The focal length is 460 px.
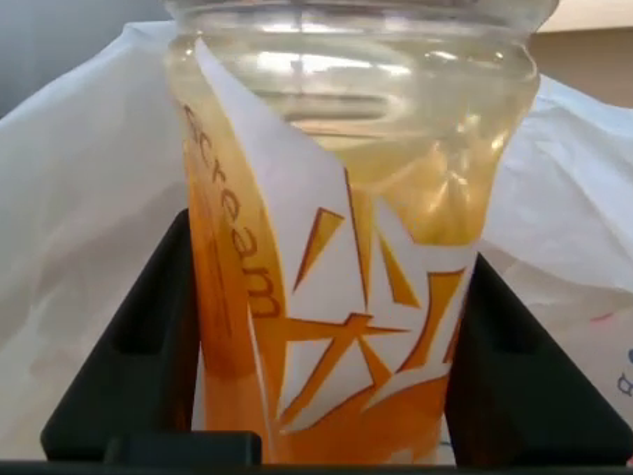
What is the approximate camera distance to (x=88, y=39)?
330mm

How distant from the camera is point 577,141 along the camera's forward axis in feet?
0.650

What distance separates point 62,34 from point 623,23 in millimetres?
375

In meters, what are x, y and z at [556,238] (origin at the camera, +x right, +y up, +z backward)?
(0.103, 0.000, -0.205)

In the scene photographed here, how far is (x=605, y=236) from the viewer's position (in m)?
0.201

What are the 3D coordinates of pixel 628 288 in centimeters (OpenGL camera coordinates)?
(13.5, -2.2, -20.8)

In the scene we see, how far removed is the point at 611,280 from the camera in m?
0.207

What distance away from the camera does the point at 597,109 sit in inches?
7.68

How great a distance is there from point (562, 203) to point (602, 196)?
0.015m

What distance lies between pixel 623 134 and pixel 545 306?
8.4 cm

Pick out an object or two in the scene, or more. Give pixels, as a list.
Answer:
- bottle (350,249)

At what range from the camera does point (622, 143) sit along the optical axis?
0.194m

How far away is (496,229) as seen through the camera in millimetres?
207

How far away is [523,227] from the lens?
20.6 cm

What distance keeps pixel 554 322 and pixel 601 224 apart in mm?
54
